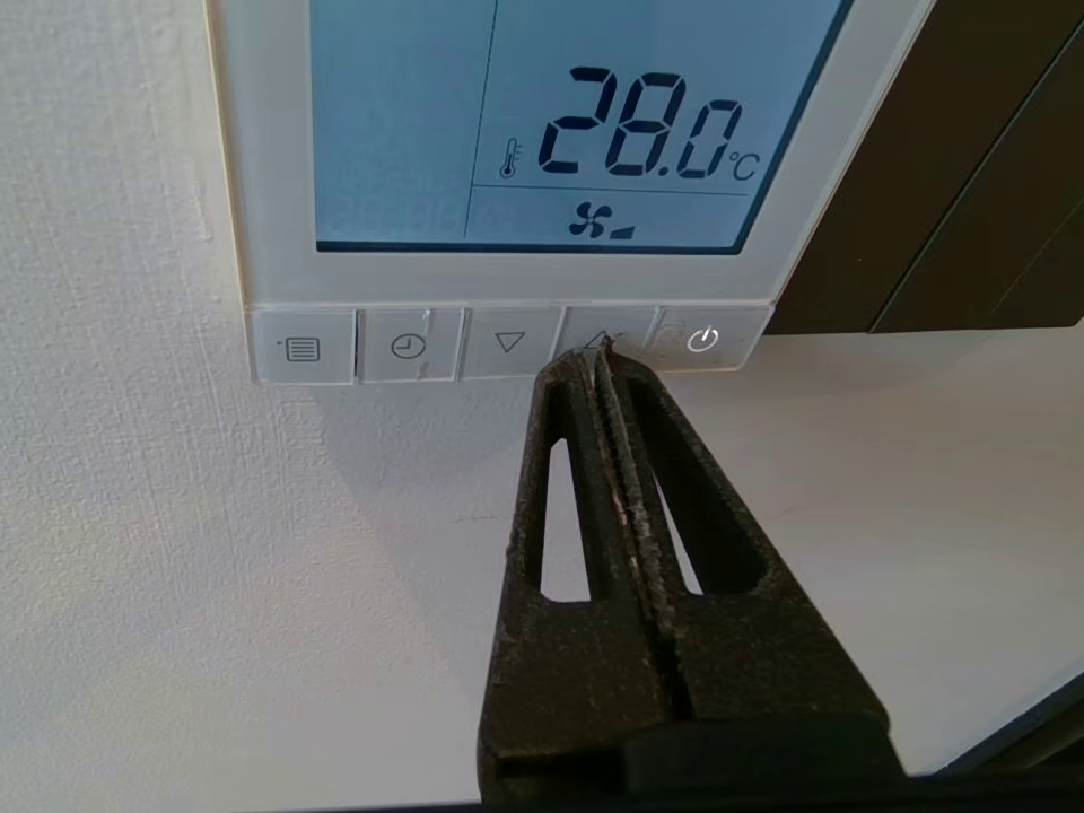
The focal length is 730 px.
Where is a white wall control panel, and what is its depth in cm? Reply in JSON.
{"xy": [270, 171], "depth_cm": 8.9}
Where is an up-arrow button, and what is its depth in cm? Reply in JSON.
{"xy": [596, 334], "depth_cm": 11.5}
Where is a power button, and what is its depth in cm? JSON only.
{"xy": [704, 340], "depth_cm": 11.9}
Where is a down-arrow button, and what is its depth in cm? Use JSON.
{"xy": [509, 342], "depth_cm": 11.3}
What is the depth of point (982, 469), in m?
0.205
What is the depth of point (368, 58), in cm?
8.2
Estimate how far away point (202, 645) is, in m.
0.186
